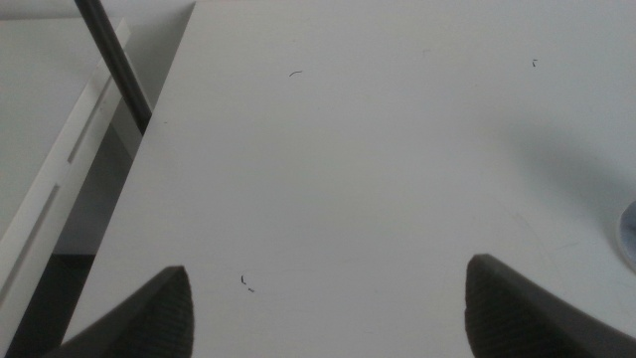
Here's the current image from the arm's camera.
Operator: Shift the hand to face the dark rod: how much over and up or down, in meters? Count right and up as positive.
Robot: -0.193, 0.036
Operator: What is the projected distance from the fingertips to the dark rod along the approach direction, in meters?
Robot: 0.328
